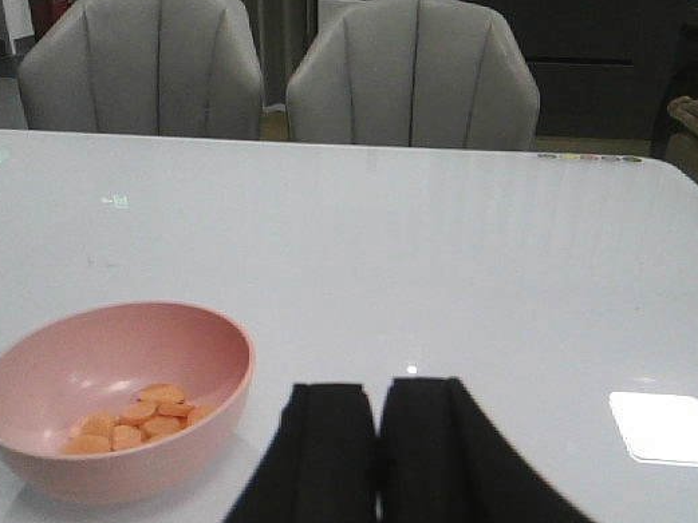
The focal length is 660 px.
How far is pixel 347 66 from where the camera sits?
1.276 m

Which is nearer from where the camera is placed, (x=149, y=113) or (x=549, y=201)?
(x=549, y=201)

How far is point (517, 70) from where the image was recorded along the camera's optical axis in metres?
1.192

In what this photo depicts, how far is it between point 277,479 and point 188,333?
0.328 m

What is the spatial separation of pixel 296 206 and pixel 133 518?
0.414 metres

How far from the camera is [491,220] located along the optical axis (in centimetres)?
67.8

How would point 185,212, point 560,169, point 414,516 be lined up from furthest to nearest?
point 560,169, point 185,212, point 414,516

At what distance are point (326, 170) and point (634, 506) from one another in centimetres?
54.8

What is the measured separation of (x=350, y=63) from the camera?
1.279 metres

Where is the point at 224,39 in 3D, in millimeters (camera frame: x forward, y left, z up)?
(1294, 244, 435)

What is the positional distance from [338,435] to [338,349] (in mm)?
362

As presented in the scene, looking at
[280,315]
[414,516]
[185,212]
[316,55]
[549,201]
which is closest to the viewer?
[414,516]

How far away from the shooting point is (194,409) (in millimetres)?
380

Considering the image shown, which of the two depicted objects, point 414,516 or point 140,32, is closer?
point 414,516

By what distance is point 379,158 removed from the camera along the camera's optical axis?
2.790 ft

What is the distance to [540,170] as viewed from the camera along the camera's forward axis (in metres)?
0.817

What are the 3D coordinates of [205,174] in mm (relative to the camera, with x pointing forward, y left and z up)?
(780, 169, 103)

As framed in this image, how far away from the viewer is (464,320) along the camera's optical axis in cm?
49.9

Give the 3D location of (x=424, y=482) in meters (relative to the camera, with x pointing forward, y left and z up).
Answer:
(0.092, -0.010, -0.031)

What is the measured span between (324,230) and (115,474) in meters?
0.381

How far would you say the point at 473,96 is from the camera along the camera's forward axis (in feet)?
4.130

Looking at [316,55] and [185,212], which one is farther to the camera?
[316,55]

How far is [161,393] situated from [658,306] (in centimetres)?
38.3
